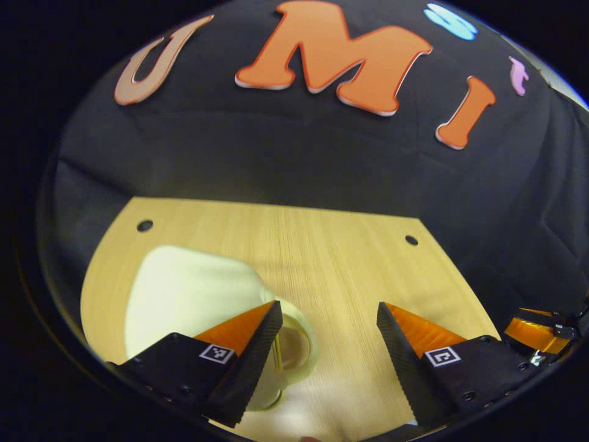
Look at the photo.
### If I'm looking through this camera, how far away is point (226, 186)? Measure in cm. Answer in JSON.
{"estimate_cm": 50.5}

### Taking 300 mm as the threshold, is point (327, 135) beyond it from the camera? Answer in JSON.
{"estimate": true}

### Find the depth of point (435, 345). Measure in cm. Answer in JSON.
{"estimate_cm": 6.0}

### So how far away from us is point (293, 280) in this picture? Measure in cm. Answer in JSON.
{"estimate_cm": 37.8}

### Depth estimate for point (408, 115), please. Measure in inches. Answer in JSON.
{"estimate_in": 13.5}

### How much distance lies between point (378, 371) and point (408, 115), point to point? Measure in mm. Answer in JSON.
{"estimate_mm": 585}

